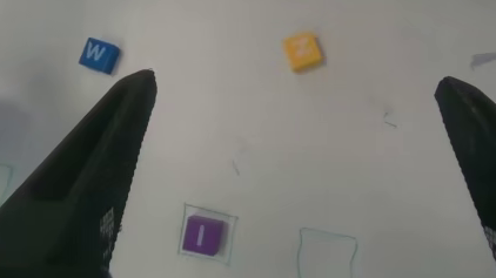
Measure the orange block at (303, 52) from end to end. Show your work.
Physical span ≈ 3.2 cm
Edge pixels: (297, 34), (308, 66)
Span in the image = √((308 − 297)² + (66 − 34)²) = 34 px
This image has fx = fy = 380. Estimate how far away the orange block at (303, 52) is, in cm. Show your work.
Distance from the camera = focal length × physical span ÷ span in the image = 380 × 3.2 ÷ 34 = 35.8 cm
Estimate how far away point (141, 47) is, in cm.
39.2
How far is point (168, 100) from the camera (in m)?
0.379
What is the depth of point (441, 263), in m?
0.325
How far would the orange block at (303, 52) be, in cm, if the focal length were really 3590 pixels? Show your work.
Distance from the camera = focal length × physical span ÷ span in the image = 3590 × 3.2 ÷ 34 = 337.9 cm
